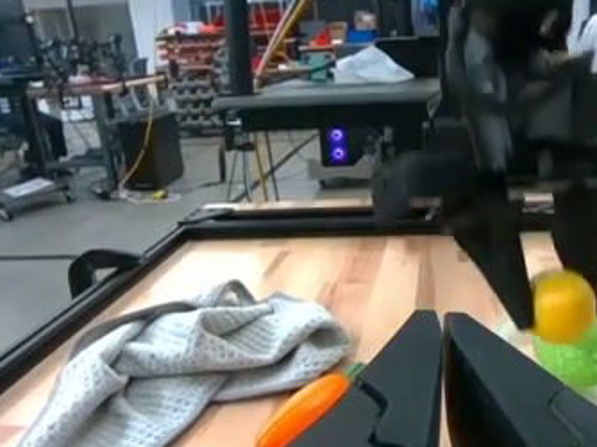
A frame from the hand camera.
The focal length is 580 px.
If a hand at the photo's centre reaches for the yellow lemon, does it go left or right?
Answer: right
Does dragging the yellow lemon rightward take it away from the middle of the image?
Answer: yes
